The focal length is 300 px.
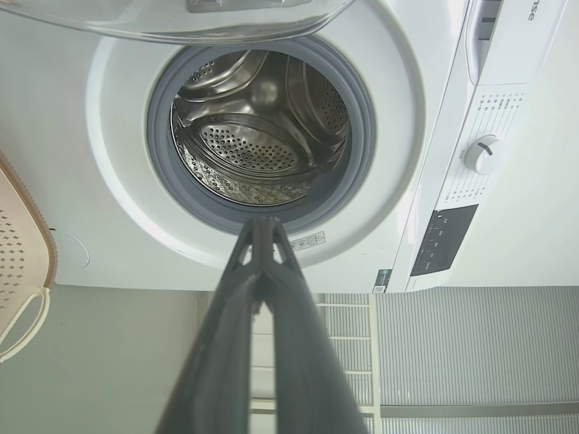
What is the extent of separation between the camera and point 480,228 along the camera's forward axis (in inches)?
23.33

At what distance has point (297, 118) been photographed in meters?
0.792

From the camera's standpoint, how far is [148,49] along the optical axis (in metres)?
0.368

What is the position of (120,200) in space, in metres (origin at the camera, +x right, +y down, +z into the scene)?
(-0.286, -0.028, 0.479)

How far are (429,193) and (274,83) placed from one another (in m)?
0.482

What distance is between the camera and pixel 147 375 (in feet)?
3.601

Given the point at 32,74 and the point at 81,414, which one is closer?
the point at 32,74

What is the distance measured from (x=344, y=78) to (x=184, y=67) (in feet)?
0.709

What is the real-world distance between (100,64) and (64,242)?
35.3 cm

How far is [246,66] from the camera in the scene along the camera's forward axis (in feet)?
2.358

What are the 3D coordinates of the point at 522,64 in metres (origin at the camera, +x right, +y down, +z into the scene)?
(0.300, -0.196, 0.385)

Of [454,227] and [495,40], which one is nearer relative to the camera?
[495,40]

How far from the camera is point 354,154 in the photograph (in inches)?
18.20

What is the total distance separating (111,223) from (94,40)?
0.977 ft

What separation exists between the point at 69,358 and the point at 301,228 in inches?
26.21

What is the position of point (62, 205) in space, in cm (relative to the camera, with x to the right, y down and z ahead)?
(-39.7, -2.0, 48.5)

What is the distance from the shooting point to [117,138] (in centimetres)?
43.4

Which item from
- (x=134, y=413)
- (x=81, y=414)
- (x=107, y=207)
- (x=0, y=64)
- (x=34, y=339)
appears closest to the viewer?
(x=0, y=64)

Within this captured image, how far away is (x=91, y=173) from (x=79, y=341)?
528 mm

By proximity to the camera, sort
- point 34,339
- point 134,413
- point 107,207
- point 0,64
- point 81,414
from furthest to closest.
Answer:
point 134,413
point 81,414
point 34,339
point 107,207
point 0,64

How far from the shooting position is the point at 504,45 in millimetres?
367

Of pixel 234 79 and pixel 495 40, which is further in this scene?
pixel 234 79

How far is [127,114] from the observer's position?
1.364 feet
